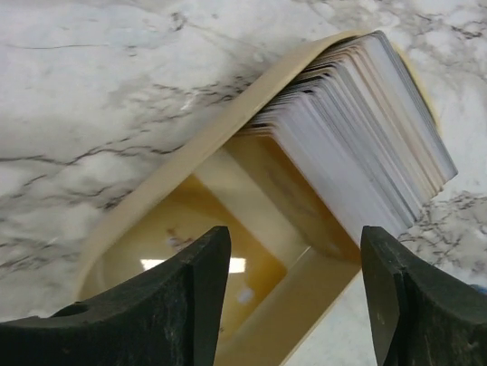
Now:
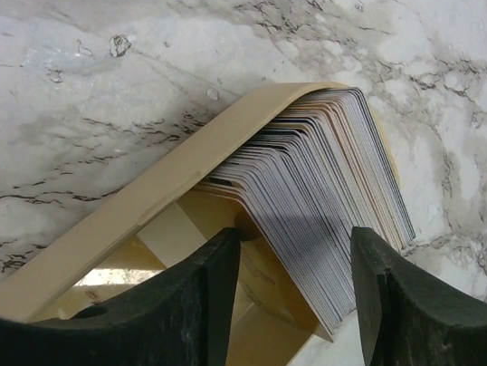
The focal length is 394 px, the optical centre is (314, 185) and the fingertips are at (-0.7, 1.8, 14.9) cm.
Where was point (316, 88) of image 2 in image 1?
[342, 37]
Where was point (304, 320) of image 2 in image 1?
[350, 253]
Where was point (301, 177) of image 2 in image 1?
[330, 114]
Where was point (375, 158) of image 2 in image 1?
[405, 96]
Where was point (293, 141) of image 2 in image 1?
[321, 84]
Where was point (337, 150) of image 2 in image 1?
[363, 89]
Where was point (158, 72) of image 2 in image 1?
[210, 40]
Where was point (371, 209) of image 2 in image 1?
[405, 145]
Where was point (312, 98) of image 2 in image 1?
[340, 46]
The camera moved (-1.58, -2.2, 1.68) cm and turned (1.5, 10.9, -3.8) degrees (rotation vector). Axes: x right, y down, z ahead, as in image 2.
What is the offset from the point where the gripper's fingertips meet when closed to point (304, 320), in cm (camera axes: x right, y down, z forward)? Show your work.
Same point in image 1: (350, 253)
Lens distortion: small
Without the rotation = (350, 253) rotated by (-1.5, -10.9, 3.8) degrees = (270, 264)
Shift in y = 264 - 320 = -56 px
Pixels from centre = 264 - 185 = 79 px
Depth = (focal length · move down - pixels from centre · move ahead) / shift = (394 · (-2.2) - 79 · 1.68) / (-56) = (-866.8 - 132.72) / (-56) = -999.52 / (-56) = 17.8 cm
Right of the camera = (x - centre x) · depth / focal length = (304 - 314) · 17.8 / 394 = -0.5 cm
Down from the camera = (y - centre y) · depth / focal length = (320 - 185) · 17.8 / 394 = 6.1 cm
From the fingertips = (right, down, depth) - fingertips = (-0.5, 6.1, 17.8) - (-0.7, 1.8, 14.9) = (0.2, 4.3, 2.9) cm
Between the fingers? no
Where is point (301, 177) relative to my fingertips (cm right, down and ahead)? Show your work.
Same point in image 1: (330, 114)
Lens distortion: small
Without the rotation = (330, 114) rotated by (-1.5, -10.9, 3.8) degrees = (259, 123)
Shift in y = 123 - 177 = -54 px
Pixels from centre = 123 - 185 = -62 px
Depth = (focal length · move down - pixels from centre · move ahead) / shift = (394 · (-2.2) - (-62) · 1.68) / (-54) = (-866.8 - (-104.16)) / (-54) = -762.64 / (-54) = 14.1 cm
Right of the camera = (x - centre x) · depth / focal length = (301 - 314) · 14.1 / 394 = -0.5 cm
Down from the camera = (y - centre y) · depth / focal length = (177 - 185) · 14.1 / 394 = -0.3 cm
From the fingertips = (right, down, depth) - fingertips = (-0.5, -0.3, 14.1) - (-0.7, 1.8, 14.9) = (0.2, -2.1, -0.8) cm
Between the fingers? no
